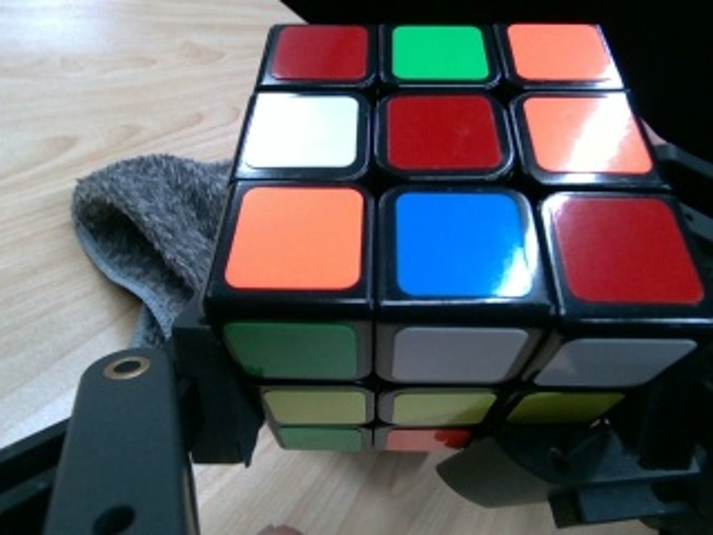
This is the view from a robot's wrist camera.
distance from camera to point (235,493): 164 millimetres
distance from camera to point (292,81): 80 millimetres
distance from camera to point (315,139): 74 millimetres
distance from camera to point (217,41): 385 millimetres
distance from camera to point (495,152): 70 millimetres
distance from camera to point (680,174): 135 millimetres
